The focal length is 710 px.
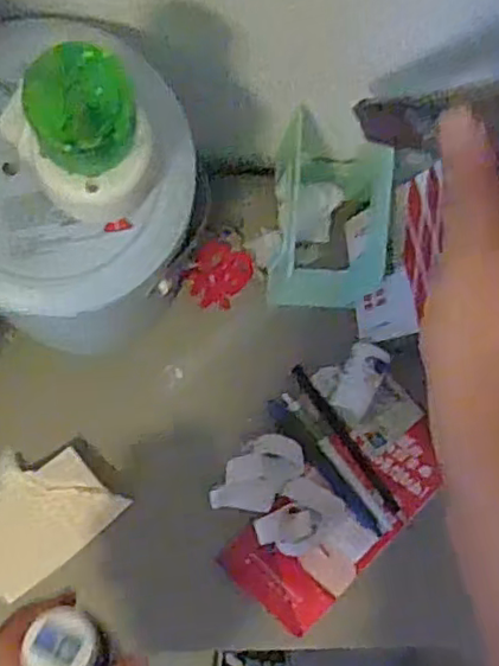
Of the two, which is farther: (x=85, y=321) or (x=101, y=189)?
(x=85, y=321)

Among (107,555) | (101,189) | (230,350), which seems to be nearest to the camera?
(101,189)

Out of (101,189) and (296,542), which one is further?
(296,542)

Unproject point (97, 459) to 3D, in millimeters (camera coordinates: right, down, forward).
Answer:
(-118, 98, 545)

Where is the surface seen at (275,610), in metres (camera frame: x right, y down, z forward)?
(0.021, 0.223, 0.553)

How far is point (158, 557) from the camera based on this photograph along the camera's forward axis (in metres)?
0.544

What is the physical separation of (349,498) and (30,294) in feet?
1.038

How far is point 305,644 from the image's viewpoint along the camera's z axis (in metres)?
0.548

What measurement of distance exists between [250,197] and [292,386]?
6.04 inches

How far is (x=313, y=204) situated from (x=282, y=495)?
0.230m

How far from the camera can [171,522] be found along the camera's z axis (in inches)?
21.77

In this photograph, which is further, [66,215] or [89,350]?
[89,350]

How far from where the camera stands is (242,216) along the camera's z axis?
1.912ft

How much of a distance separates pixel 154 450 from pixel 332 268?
20.4 centimetres

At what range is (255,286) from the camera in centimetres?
58.7

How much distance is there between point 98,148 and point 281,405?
29.4 centimetres

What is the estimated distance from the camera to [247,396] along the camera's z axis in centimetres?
58.1

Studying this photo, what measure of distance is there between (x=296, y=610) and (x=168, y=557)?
112mm

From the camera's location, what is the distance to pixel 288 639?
21.59 inches

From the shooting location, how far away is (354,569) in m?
0.560

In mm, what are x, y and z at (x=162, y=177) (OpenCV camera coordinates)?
(-45, -80, 382)

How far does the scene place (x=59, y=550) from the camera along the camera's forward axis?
525 mm

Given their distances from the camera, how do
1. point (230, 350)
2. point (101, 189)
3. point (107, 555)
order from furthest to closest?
point (230, 350), point (107, 555), point (101, 189)
